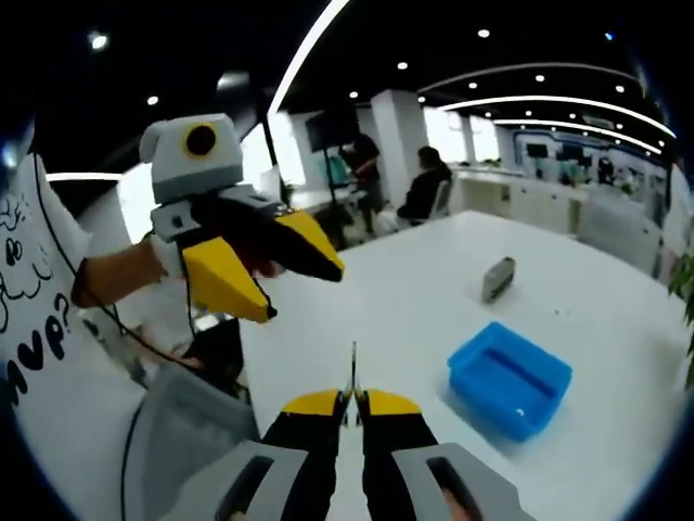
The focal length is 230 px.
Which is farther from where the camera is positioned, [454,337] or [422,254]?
[422,254]

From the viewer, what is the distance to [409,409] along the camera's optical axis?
0.082 m

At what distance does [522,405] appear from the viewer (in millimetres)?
221

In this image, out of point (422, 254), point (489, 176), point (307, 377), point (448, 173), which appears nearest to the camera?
point (307, 377)

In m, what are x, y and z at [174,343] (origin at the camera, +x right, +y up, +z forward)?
(-0.759, -0.286, 0.747)

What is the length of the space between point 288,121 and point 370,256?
412.2cm

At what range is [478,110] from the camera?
3844 millimetres

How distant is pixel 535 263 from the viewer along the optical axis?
1.726ft

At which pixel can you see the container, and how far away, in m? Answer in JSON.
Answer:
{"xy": [510, 380], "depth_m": 0.265}

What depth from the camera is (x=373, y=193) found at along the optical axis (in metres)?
2.566

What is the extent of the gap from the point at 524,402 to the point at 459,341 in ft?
0.557

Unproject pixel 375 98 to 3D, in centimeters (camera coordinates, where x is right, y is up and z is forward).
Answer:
(44.8, 314.1, 312.6)

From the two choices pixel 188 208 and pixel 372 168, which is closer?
pixel 188 208

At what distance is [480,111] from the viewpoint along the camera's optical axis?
3872 millimetres

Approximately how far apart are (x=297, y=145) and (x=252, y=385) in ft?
14.470

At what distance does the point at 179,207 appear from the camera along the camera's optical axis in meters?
0.112

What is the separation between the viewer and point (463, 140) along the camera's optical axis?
4510mm

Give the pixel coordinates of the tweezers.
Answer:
(352, 375)

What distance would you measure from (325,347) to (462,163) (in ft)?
18.714
